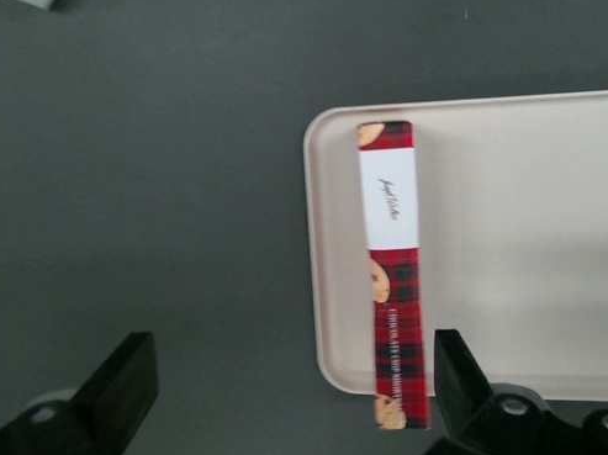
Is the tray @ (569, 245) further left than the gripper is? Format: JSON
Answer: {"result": false}
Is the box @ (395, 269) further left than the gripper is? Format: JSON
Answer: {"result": false}
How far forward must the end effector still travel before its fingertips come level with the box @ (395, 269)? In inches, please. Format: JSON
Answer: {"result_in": 6.7}
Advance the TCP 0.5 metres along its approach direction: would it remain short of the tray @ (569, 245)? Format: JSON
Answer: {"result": false}
